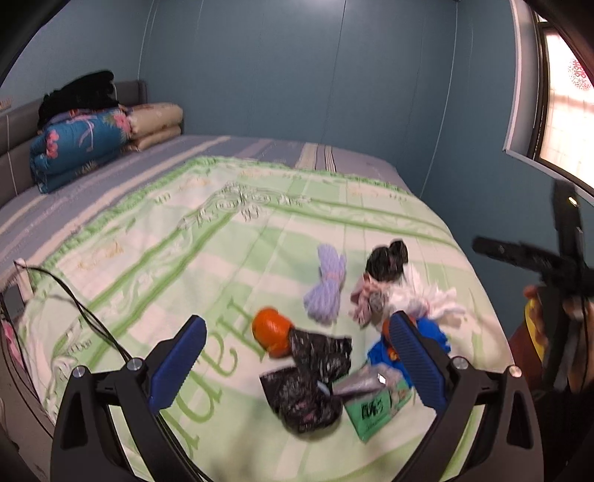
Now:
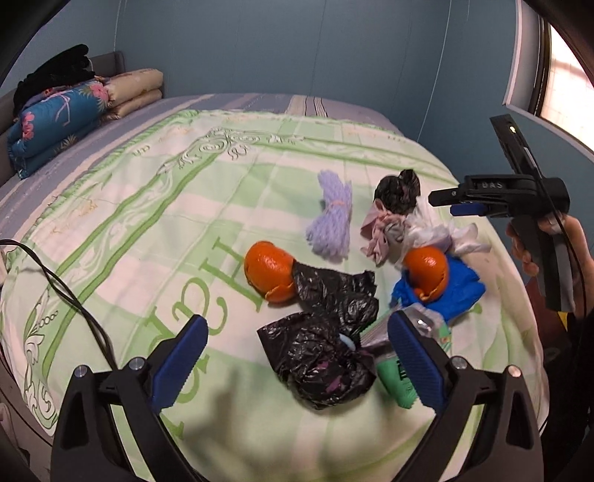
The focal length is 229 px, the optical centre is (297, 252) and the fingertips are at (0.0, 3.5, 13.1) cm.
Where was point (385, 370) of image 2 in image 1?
[352, 411]
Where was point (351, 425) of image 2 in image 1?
[324, 448]
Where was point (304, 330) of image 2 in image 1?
[291, 379]
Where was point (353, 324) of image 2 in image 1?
[329, 376]
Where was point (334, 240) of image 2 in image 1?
[324, 309]
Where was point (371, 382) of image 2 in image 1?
[335, 418]
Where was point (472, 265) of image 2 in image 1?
[446, 327]
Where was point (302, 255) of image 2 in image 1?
[298, 319]
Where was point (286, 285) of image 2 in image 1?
[283, 344]
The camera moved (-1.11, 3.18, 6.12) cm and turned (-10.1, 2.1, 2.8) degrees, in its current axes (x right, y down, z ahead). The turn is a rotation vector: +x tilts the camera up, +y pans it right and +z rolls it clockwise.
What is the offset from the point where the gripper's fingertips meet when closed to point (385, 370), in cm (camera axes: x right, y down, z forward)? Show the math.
Match in image 1: (352, 411)
Lens distortion: large, but it mostly cancels out here
Corrected for the turn = (352, 411) rotated by (10.1, -2.1, -2.8) degrees = (344, 354)
Disparity in x = 344 - 385 = -41 px
Pixels from centre = 344 - 297 = 47 px
Depth = (focal length · move right - pixels from centre · move ahead) / disparity = (229 · (-1.11) - 47 · 6.12) / (-41) = (-254.19 - 287.64) / (-41) = -541.83 / (-41) = 13.2 cm
Right of the camera ≈ 6.0 cm
Down from the camera ≈ 8.1 cm
From the fingertips = (right, down, depth) - fingertips = (6.0, 8.1, 13.2) - (0.0, 3.5, 13.1) = (6.0, 4.6, 0.1) cm
If I closed now, would that point be between the fingertips? no
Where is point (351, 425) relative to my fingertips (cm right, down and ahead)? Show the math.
Match in image 1: (324, 448)
Lens distortion: too large to triangulate
Depth by eye ≈ 12.5 cm
Right of the camera ≈ 3.9 cm
Down from the camera ≈ 12.4 cm
From the fingertips = (right, down, depth) - fingertips = (3.9, 12.4, 12.5) - (0.0, 3.5, 13.1) = (3.9, 8.9, -0.6) cm
If I closed now, would that point be between the fingertips? no
